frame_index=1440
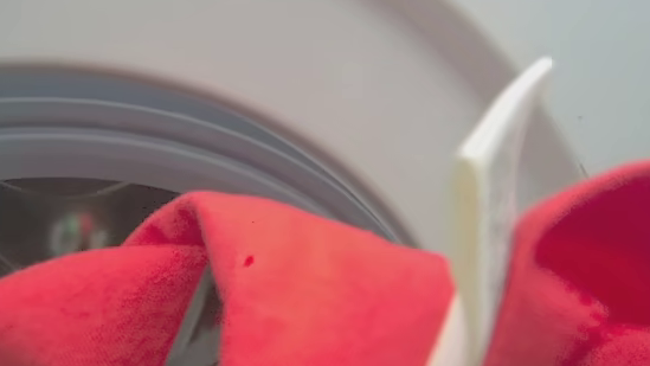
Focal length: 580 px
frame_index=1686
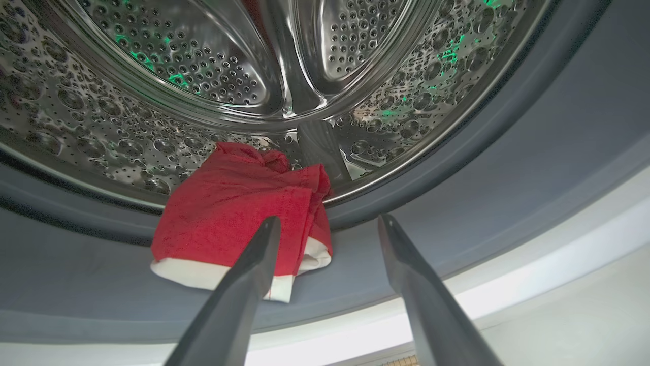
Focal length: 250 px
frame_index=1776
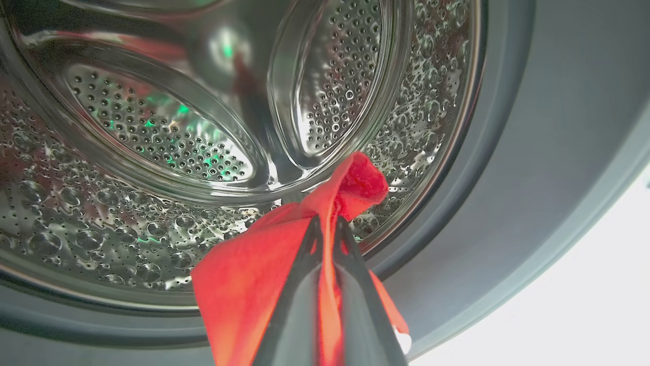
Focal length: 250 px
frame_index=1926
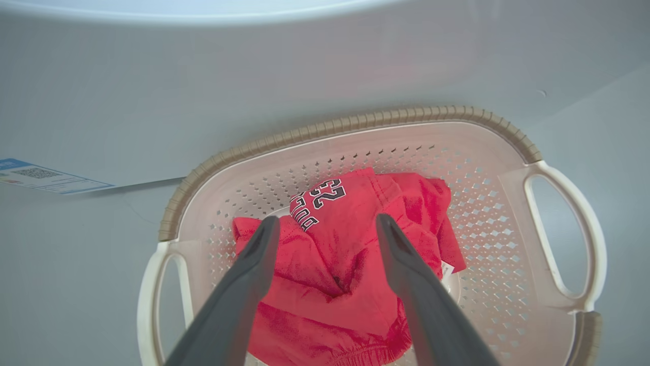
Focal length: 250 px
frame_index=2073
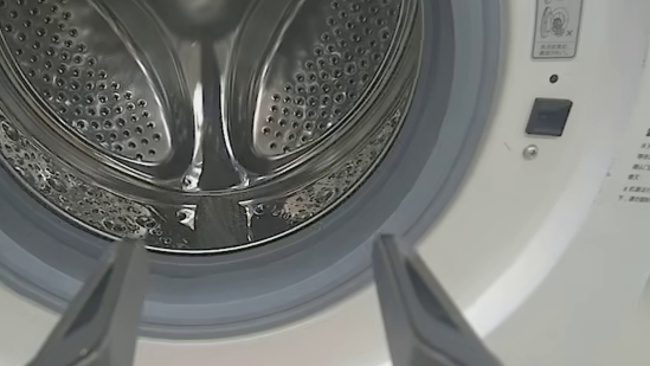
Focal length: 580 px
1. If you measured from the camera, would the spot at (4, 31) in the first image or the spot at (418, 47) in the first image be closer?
That's the spot at (4, 31) in the first image.
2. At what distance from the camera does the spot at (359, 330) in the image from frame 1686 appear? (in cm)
18.6 centimetres from the camera.
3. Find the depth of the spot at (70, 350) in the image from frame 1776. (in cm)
It's 14.2 centimetres away.
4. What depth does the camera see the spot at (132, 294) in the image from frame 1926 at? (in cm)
The spot at (132, 294) in the image from frame 1926 sits about 22.5 centimetres away.
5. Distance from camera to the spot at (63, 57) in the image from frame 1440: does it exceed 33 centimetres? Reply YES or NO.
NO
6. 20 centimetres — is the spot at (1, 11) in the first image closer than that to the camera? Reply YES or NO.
YES
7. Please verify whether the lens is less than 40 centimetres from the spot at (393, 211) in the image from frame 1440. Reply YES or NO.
YES
